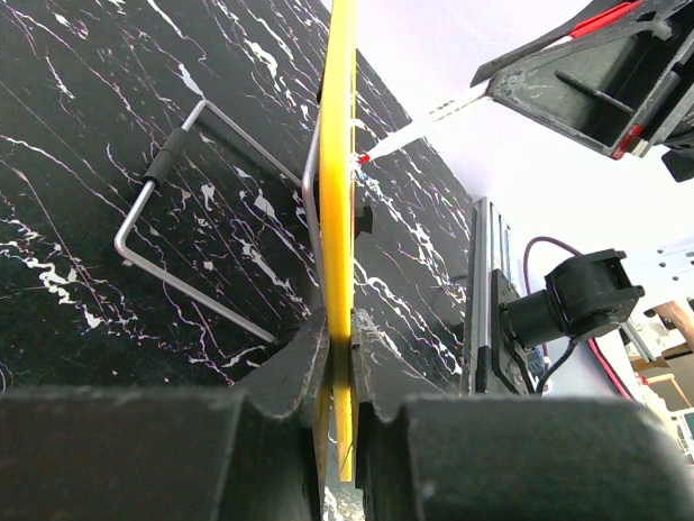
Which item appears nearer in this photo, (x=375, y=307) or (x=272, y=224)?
(x=272, y=224)

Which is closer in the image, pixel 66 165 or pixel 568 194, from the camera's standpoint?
pixel 66 165

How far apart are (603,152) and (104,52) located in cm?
30.7

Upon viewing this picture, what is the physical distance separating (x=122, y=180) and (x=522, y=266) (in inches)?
27.49

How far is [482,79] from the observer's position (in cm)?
23.8

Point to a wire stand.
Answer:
(138, 208)

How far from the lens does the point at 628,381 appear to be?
0.883m

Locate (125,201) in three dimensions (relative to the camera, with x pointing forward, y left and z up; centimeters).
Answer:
(23.6, 12.0, 3.2)

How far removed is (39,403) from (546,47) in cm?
27.5

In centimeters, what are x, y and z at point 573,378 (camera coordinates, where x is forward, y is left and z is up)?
(69.9, -36.3, -19.0)

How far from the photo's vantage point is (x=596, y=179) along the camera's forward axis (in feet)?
2.407

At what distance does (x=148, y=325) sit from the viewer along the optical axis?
8.44 inches

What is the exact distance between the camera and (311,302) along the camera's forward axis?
31.4 centimetres

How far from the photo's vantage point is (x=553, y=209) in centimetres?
78.4

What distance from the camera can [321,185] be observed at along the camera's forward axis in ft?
0.291

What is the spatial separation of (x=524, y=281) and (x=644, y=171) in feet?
0.847

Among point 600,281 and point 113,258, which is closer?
point 113,258

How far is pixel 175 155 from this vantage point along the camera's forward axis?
0.275m
